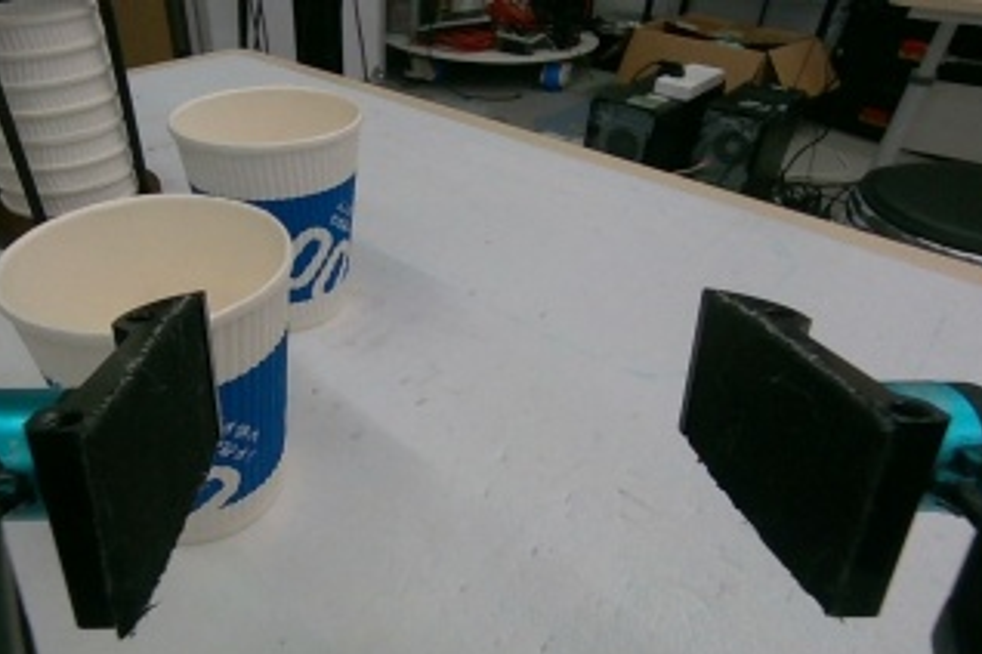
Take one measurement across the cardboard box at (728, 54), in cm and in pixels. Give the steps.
Physical size ≈ 70.8 cm
Edges: (630, 46), (830, 63)
Apparent size = √((830 − 630)² + (63 − 46)²) = 201 px
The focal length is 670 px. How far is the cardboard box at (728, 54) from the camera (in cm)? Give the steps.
Depth = focal length × physical size ÷ apparent size = 670 × 70.8 ÷ 201 = 236.0 cm
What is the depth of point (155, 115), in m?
0.558
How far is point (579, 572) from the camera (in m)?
0.212
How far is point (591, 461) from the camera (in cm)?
24.9
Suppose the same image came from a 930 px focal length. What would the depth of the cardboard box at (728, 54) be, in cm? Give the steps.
Depth = focal length × physical size ÷ apparent size = 930 × 70.8 ÷ 201 = 327.6 cm
